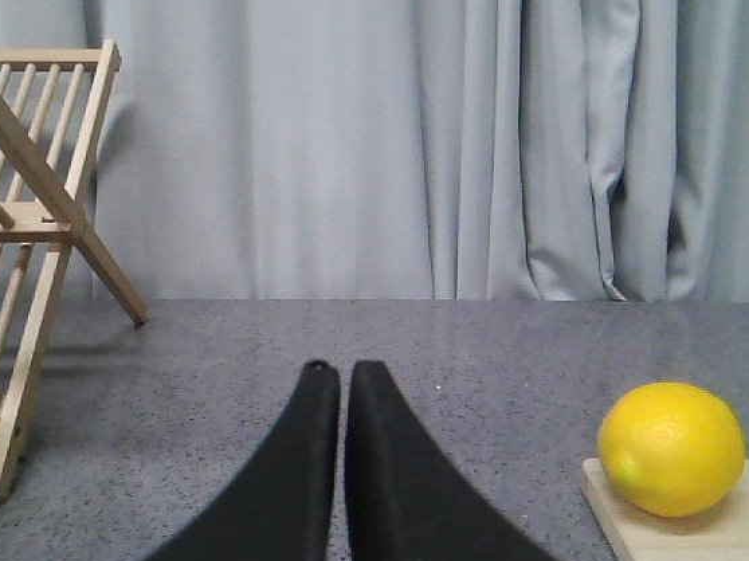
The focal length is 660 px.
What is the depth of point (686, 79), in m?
0.681
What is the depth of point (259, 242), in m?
0.739
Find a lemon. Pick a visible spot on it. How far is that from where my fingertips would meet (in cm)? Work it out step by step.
Where the fingertips would meet: at (343, 408), depth ≈ 11.6 cm
Lemon: at (671, 440), depth ≈ 33.8 cm
Ahead = object depth - fingertip depth = 33.8 - 11.6 = 22.2 cm
Right of the fingertips ≈ 16.5 cm
Down from the fingertips ≈ 7.9 cm
Straight-line distance = √(ahead² + right² + down²) = √(22.2² + 16.5² + 7.9²) = 28.8 cm
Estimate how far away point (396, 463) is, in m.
0.081
